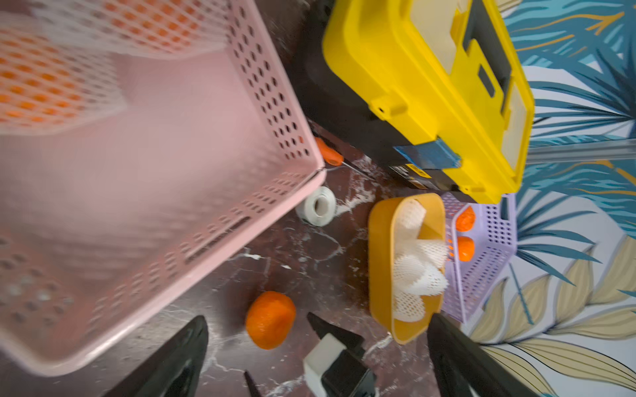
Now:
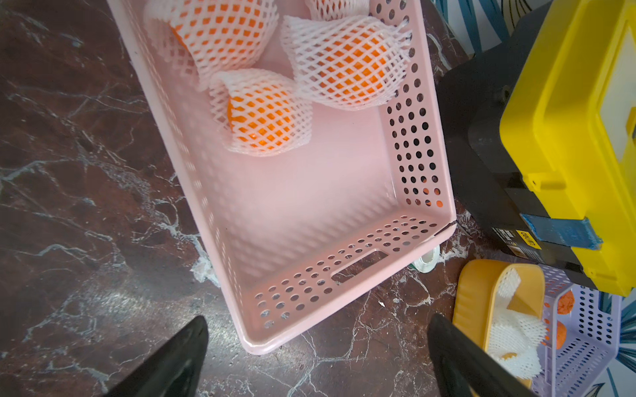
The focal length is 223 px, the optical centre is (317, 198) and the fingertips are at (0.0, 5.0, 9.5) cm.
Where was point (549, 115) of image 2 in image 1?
[364, 29]
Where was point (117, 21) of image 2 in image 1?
out of view
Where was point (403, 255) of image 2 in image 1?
[265, 214]
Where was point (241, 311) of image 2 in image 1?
[38, 333]
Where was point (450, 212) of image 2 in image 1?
[316, 159]
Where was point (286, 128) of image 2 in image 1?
[55, 90]
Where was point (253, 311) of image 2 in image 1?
[81, 322]
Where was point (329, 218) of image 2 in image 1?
[196, 194]
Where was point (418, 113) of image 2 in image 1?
[257, 52]
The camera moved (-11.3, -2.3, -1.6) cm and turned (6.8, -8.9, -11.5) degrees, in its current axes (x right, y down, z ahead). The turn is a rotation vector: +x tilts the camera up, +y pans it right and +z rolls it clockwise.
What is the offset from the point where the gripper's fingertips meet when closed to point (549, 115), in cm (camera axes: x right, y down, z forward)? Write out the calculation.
Same point in image 1: (364, 29)
Lens distortion: small
With the camera's turn undone = (364, 29) rotated by (-6.8, 8.9, 11.5) degrees = (427, 75)
Disparity in x = 427 − 549 = -122 px
Pixels from centre = 427 − 317 = 110 px
Depth = (focal length × move right − pixels from centre × move ahead) / disparity = (223 × (-11.3) − 110 × (-1.6)) / (-122) = (-2519.9 − (-176)) / (-122) = -2343.9 / (-122) = 19.2 cm
Right of the camera ≈ 20.1 cm
Down from the camera ≈ -6.7 cm
From the fingertips = (right, down, depth) − fingertips = (20.1, -6.7, 19.2) − (0.0, 5.0, 9.5) = (20.1, -11.7, 9.7) cm
Between the fingers? no
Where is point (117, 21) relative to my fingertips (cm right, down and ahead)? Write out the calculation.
Same point in image 1: out of view, so can't triangulate
Depth by eye ≈ 12.6 cm
Right of the camera ≈ -11.4 cm
Down from the camera ≈ -9.4 cm
From the fingertips = (right, down, depth) − fingertips = (-11.4, -9.4, 12.6) − (0.0, 5.0, 9.5) = (-11.4, -14.4, 3.1) cm
Between the fingers? no
